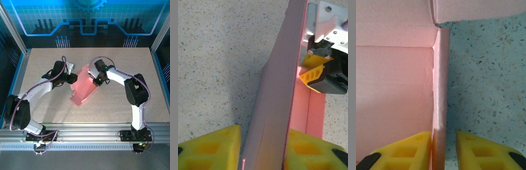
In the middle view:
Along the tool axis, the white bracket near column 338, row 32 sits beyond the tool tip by 7.0 cm.
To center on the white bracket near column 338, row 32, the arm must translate right.
